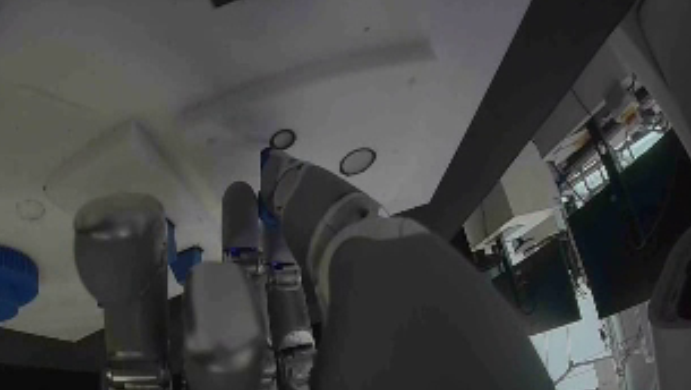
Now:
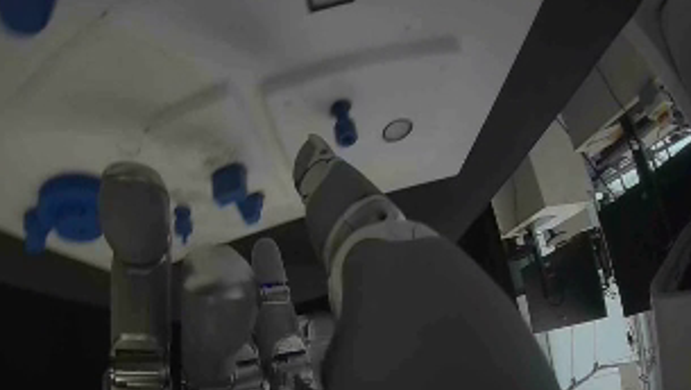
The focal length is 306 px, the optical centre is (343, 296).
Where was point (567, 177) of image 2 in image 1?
[534, 186]
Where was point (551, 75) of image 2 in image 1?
[535, 85]
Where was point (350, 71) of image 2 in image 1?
[291, 91]
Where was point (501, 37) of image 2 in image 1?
[483, 40]
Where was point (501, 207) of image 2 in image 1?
[471, 224]
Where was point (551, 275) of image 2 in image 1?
[522, 283]
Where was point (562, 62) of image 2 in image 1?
[548, 69]
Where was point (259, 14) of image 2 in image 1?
[159, 25]
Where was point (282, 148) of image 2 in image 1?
[216, 194]
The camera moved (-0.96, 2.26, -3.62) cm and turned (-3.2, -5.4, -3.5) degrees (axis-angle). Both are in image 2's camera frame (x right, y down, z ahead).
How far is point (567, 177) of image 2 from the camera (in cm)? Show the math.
Same point in image 1: (534, 186)
Lens distortion: too large to triangulate
Depth ~ 133.1 cm
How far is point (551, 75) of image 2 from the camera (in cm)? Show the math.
Same point in image 1: (535, 85)
Lens distortion: too large to triangulate
Depth ~ 18.1 cm
